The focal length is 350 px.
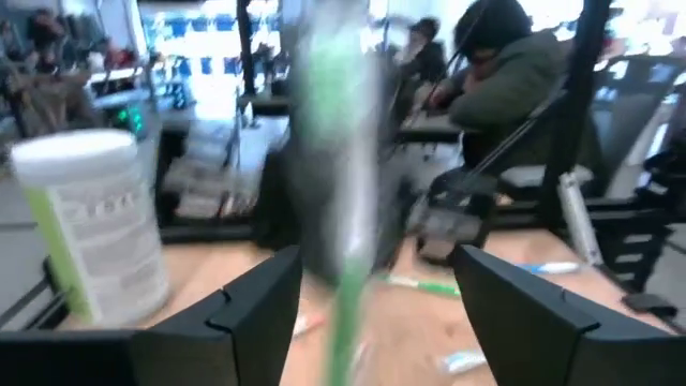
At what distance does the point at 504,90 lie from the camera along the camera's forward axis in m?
0.961

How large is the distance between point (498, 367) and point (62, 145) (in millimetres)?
421

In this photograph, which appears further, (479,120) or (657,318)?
(479,120)

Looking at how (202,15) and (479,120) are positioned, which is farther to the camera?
(202,15)

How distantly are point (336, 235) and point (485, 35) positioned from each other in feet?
3.656

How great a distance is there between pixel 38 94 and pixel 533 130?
14.713ft

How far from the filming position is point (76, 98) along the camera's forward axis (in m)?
3.665

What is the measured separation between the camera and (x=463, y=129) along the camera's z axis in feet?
3.513

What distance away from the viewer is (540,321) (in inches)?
2.64

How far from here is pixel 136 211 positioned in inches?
14.87

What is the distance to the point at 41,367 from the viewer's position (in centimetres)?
3.7

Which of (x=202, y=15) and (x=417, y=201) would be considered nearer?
(x=417, y=201)

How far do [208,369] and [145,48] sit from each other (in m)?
5.318

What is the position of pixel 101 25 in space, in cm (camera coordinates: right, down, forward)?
(-286.3, -200.5, 402.2)

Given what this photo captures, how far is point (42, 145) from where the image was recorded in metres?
0.340

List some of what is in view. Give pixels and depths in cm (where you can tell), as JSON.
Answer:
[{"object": "blurred green toothbrush", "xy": [342, 204]}, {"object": "table", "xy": [418, 332], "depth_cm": 39.5}]

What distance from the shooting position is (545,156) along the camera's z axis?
0.604 m

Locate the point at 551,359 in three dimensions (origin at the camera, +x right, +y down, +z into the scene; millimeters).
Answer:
(39, 31, 64)
